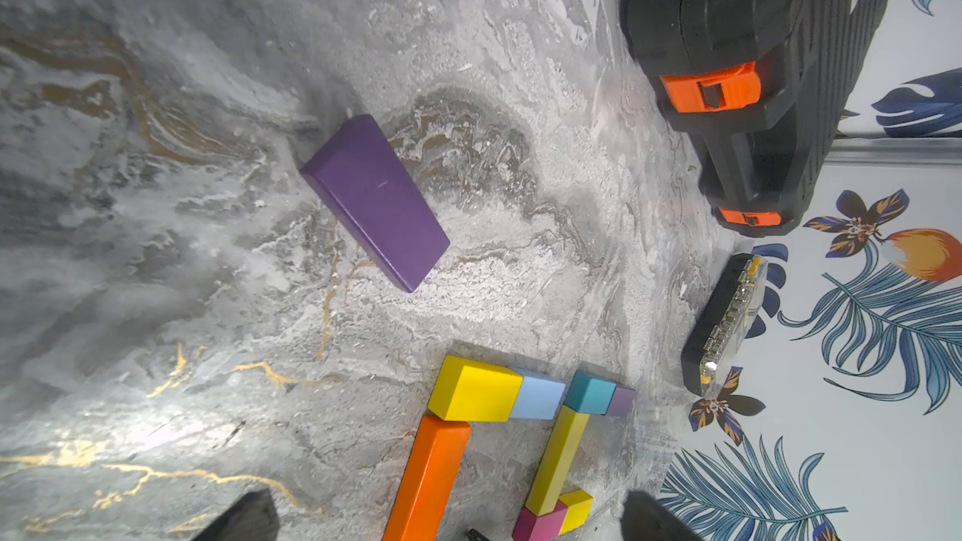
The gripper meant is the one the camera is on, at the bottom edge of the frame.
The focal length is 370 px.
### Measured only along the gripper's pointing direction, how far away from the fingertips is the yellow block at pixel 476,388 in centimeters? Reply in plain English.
In the gripper's forward direction, the gap from the tips to the yellow block at pixel 476,388 measures 10.1 centimetres.

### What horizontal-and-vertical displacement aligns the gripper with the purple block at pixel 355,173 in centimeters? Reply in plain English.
Centering the claw on the purple block at pixel 355,173 means moving it 3.2 centimetres left and 6.9 centimetres up.

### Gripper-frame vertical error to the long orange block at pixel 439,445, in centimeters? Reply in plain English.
The gripper's vertical error to the long orange block at pixel 439,445, expressed in its own frame, is 6.4 centimetres down.

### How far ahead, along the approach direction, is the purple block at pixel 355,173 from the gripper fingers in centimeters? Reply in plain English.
Looking down the gripper's axis, the fingertips are behind the purple block at pixel 355,173 by 7.1 centimetres.

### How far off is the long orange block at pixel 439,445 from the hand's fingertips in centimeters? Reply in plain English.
Right now, the long orange block at pixel 439,445 is 10.5 centimetres from the gripper tips.

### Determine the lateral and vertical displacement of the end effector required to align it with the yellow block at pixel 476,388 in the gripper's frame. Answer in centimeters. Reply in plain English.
To line the gripper up with the yellow block at pixel 476,388 in its own frame, it should move 1.6 centimetres right and 4.2 centimetres down.

